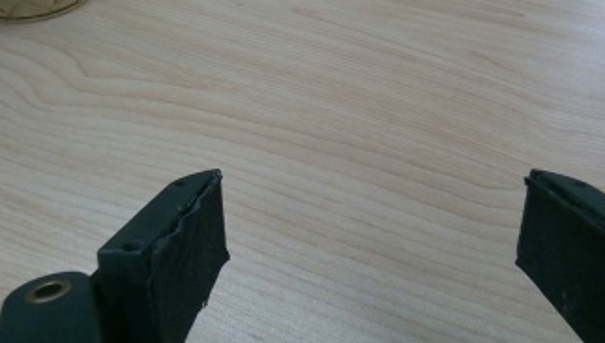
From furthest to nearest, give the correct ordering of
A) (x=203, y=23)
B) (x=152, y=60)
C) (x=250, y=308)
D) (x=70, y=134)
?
(x=203, y=23) → (x=152, y=60) → (x=70, y=134) → (x=250, y=308)

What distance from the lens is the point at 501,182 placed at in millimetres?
172

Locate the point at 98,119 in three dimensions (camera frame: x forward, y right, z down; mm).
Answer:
(205, -98, -26)

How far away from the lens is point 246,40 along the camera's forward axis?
0.800 ft

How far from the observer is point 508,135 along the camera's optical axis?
18.9 centimetres

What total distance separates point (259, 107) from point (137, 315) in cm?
15.1

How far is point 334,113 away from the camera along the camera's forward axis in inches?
7.98

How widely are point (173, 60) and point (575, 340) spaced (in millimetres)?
227

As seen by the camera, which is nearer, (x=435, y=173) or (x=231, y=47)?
(x=435, y=173)

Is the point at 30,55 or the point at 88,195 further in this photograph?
the point at 30,55

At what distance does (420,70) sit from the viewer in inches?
8.76

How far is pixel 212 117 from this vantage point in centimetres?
20.3

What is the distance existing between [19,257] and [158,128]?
7.5 centimetres

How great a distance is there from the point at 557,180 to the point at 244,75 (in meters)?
0.174

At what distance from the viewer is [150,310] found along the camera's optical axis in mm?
66

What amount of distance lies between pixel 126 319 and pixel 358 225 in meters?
0.107

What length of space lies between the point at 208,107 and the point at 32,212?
0.086 m

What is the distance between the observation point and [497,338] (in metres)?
0.132

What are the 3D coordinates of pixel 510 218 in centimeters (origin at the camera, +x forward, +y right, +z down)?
(16.1, 8.6, 1.9)

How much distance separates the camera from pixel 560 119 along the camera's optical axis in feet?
0.642

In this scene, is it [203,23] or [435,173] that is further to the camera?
[203,23]

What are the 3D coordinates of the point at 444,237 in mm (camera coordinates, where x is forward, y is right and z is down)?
(157, 56, 26)

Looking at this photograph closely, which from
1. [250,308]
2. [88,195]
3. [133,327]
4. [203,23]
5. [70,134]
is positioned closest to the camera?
[133,327]
